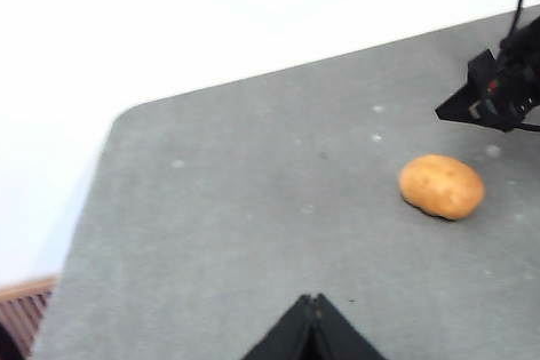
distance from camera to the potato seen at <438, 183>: 0.529 metres
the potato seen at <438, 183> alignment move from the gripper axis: right 0.128 metres, down 0.092 metres
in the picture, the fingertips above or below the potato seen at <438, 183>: below
